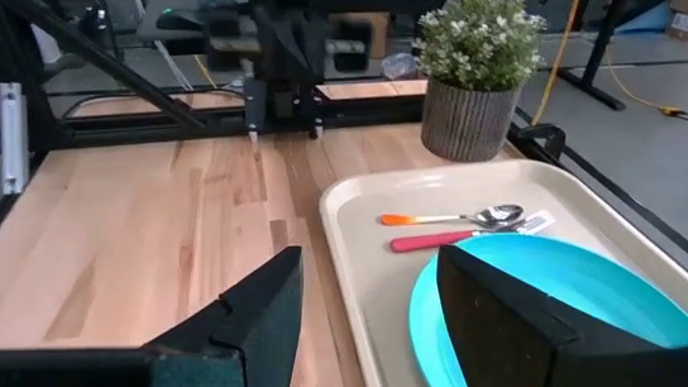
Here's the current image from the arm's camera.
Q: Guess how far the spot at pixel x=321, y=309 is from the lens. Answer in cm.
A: 39.7
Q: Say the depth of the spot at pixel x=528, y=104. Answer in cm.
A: 281.7
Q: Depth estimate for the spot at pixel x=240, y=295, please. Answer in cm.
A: 7.6
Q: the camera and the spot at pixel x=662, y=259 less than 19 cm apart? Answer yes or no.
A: no
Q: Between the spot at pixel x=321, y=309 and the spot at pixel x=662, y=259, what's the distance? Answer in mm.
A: 360
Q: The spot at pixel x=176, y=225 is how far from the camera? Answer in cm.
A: 48.3
